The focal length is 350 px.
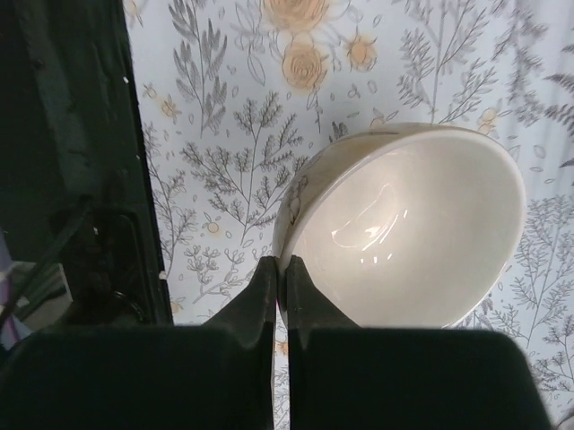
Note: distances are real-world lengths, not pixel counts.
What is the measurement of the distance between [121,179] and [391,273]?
21.0 cm

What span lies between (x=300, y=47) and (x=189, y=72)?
0.075 meters

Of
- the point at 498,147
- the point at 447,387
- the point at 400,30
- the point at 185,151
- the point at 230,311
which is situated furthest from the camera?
the point at 185,151

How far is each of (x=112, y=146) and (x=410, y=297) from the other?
0.230 meters

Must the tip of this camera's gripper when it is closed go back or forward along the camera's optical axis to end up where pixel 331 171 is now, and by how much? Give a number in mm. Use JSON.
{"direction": "back", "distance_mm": 19}

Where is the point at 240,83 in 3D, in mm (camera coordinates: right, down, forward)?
(-32, -92, 239)

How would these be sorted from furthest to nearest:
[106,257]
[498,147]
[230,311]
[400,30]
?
[106,257]
[400,30]
[498,147]
[230,311]

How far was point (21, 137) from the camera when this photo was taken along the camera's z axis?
0.258 meters

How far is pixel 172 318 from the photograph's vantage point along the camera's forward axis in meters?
0.326

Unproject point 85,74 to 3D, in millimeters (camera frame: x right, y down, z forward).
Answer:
(-138, -99, 239)

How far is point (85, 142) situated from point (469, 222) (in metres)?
0.261

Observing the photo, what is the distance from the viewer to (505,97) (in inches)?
9.37

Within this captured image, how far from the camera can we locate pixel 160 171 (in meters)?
0.266

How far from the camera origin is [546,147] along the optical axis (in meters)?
0.251

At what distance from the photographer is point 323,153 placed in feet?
0.483

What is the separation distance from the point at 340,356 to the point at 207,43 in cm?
24.1

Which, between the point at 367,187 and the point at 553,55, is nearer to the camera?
the point at 367,187

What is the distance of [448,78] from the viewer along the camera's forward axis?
0.767 feet

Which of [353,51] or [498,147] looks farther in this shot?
[353,51]

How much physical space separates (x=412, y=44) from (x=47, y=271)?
34.1cm

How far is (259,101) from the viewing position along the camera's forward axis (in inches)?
9.57

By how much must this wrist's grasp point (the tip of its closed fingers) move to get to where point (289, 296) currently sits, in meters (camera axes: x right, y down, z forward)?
(0.002, 0.003, -0.049)

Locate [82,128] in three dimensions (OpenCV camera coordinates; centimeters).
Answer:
(-15.0, -6.6, 25.5)

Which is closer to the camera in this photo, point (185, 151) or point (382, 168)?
point (382, 168)

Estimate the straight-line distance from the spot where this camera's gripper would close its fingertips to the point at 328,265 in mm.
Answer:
46

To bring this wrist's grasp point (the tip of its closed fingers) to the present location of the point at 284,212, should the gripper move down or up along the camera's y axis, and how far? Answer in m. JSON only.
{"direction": "up", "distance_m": 0.022}

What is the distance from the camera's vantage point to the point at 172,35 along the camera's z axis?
22.7cm
